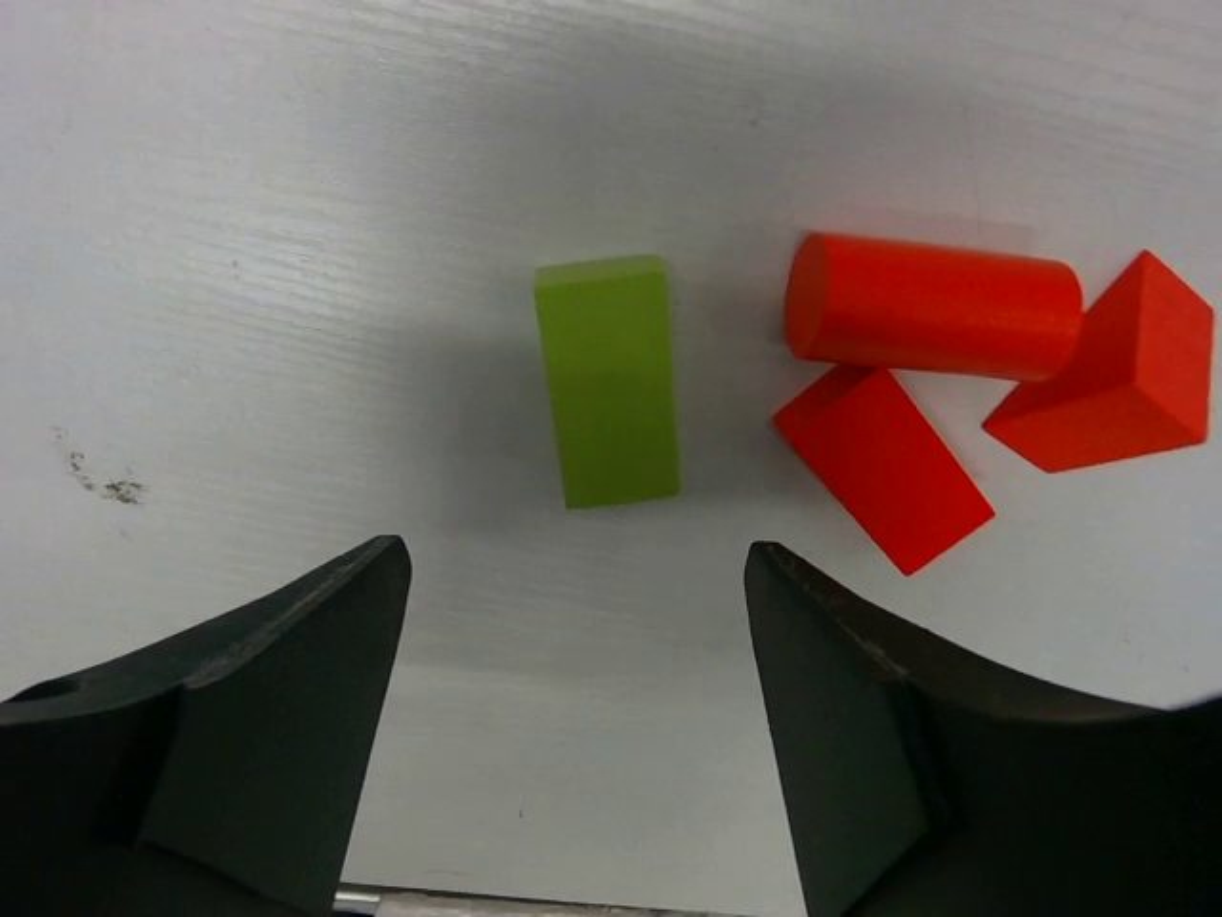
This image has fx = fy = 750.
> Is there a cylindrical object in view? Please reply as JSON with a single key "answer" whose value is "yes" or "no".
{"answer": "yes"}
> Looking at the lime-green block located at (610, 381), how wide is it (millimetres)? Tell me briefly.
Just about 25 millimetres.
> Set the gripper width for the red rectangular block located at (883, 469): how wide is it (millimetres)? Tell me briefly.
Around 24 millimetres, I'd say.
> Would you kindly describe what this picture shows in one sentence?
Two dark gripper fingers are open over a pale surface on which lie a green rectangular block and three red blocks, one of them a cylinder.
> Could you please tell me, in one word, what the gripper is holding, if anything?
Nothing
